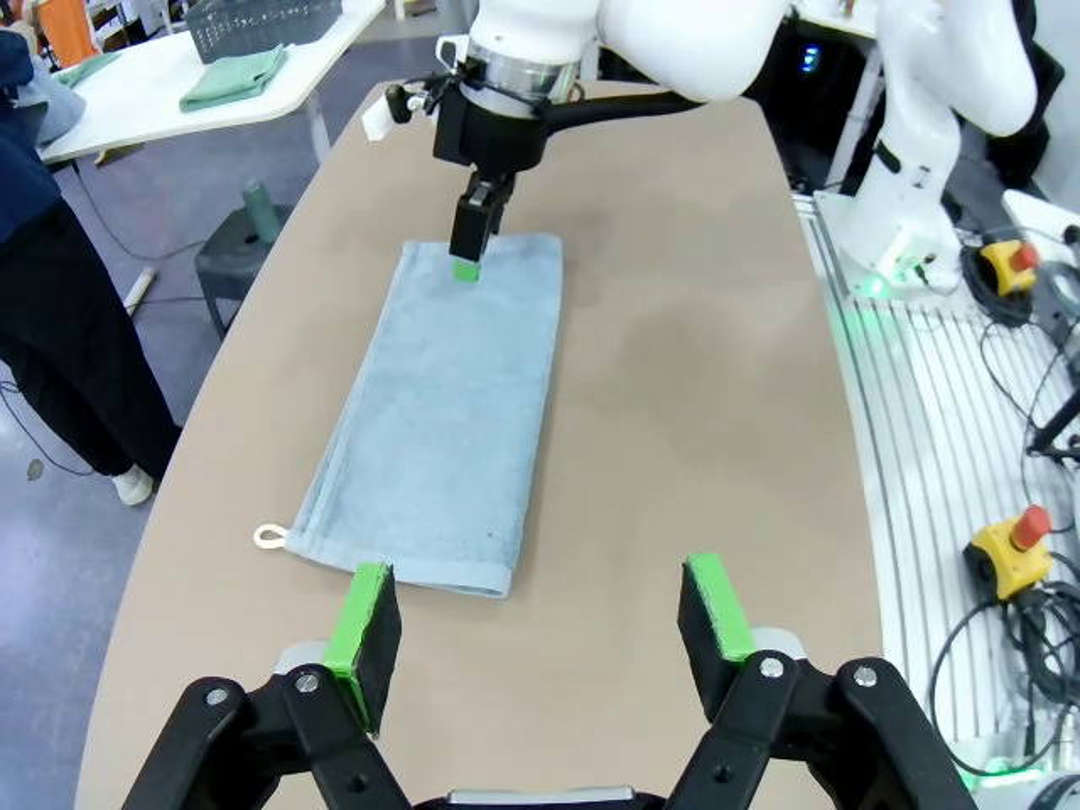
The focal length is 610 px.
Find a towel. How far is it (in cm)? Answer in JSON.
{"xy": [454, 405], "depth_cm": 50.8}
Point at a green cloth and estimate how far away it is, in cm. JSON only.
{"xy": [237, 75], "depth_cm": 88.7}
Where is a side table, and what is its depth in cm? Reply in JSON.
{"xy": [188, 85], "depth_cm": 95.2}
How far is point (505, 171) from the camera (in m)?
0.478
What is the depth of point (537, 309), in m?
0.567
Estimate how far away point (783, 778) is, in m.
0.340
